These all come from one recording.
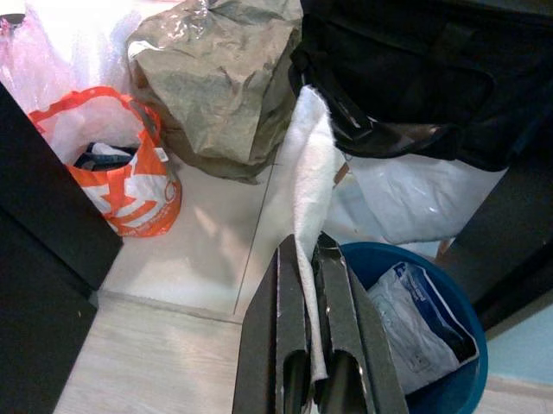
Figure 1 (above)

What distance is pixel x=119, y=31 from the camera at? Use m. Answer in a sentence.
That's 0.905 m.
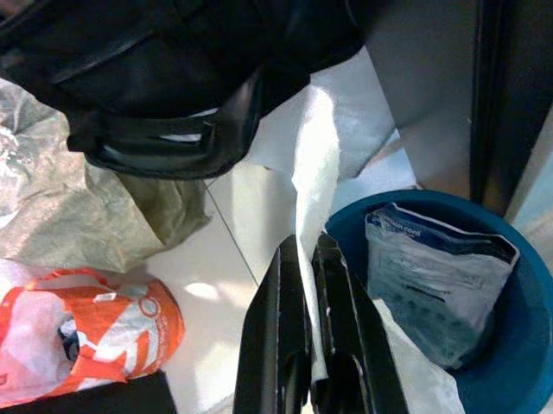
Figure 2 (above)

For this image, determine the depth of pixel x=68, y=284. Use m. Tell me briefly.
Roughly 0.766 m from the viewpoint.
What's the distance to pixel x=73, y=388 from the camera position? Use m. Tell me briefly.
Around 0.684 m.
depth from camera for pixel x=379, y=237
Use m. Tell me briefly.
0.517 m or so.
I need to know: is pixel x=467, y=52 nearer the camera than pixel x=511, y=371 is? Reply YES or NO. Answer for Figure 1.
YES
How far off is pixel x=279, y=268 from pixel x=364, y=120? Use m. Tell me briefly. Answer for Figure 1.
Looks like 0.593 m.
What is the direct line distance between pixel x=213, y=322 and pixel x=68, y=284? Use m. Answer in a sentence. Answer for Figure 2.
I'd say 0.341 m.
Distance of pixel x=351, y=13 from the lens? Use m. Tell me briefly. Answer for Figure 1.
Maybe 0.544 m.
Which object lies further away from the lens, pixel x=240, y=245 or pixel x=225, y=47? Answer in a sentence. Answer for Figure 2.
Pixel x=240, y=245 is the farther one.
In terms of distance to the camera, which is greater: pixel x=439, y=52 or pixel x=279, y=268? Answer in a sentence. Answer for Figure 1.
I'd go with pixel x=439, y=52.
